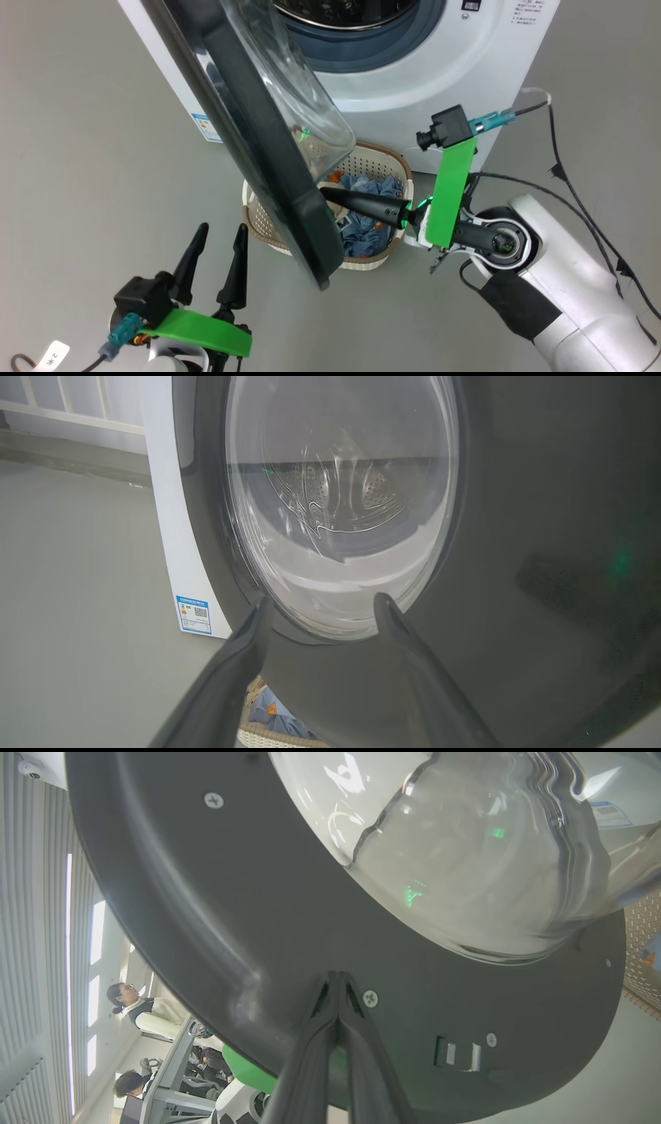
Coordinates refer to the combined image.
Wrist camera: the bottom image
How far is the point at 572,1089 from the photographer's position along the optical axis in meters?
0.387

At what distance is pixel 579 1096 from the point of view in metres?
0.375

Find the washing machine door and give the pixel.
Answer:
[207,906]

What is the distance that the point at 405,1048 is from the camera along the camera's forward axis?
11.9 centimetres
